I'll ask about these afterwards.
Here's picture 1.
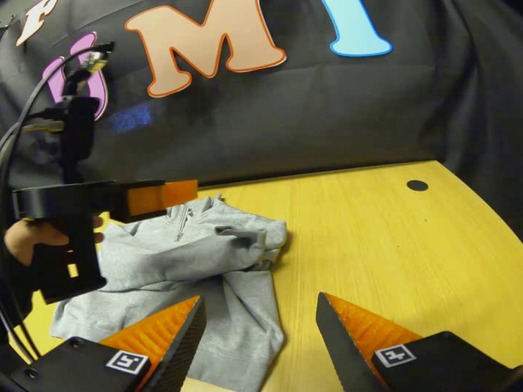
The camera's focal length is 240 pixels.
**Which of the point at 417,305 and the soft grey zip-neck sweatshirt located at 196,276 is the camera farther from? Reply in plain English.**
Between the point at 417,305 and the soft grey zip-neck sweatshirt located at 196,276, the object deeper in the scene is the soft grey zip-neck sweatshirt located at 196,276.

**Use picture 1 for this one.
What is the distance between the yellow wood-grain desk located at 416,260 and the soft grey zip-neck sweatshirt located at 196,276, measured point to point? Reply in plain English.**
In the real scene, the yellow wood-grain desk located at 416,260 and the soft grey zip-neck sweatshirt located at 196,276 are separated by 0.349 m, point to point.

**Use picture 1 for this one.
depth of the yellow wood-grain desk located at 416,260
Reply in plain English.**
The yellow wood-grain desk located at 416,260 sits 0.304 m from the camera.

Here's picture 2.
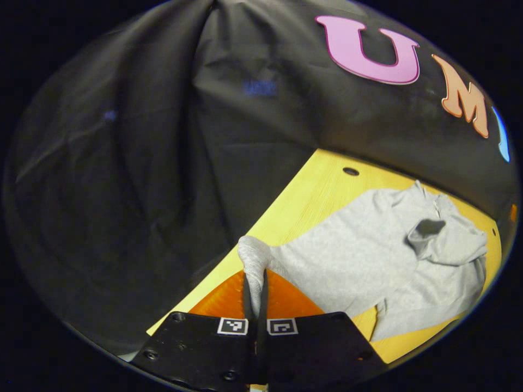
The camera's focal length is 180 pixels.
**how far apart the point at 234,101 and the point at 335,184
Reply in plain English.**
Going straight from the point at 234,101 to the point at 335,184 covers 0.405 m.

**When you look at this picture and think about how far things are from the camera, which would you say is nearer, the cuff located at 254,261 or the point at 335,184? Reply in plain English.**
Between the cuff located at 254,261 and the point at 335,184, the one more in the foreground is the cuff located at 254,261.

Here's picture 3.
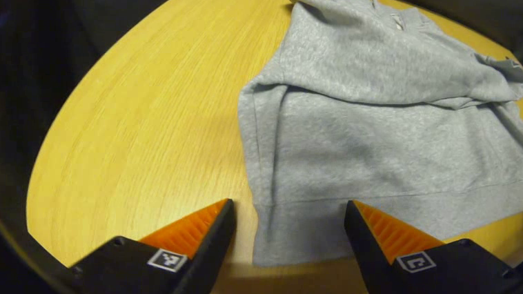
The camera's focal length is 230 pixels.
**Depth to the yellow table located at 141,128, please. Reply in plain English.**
The distance between the lens and the yellow table located at 141,128 is 0.180 m.

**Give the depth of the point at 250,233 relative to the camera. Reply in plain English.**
The point at 250,233 lies at roughly 0.146 m from the camera.

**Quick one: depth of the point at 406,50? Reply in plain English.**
From the viewpoint of this photo, the point at 406,50 is 0.160 m away.

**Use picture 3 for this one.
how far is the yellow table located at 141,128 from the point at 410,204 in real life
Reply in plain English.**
Straight-line distance, the point at 410,204 to the yellow table located at 141,128: 0.239 m.

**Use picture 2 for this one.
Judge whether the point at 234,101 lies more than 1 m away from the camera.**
No

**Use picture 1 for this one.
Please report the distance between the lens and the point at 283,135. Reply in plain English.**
The point at 283,135 is at a depth of 0.598 m.

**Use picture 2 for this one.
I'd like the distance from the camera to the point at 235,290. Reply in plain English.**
The point at 235,290 is at a depth of 0.099 m.

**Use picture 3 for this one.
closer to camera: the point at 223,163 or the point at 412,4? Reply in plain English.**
When the point at 223,163 and the point at 412,4 are compared by distance to the camera, the closer is the point at 223,163.

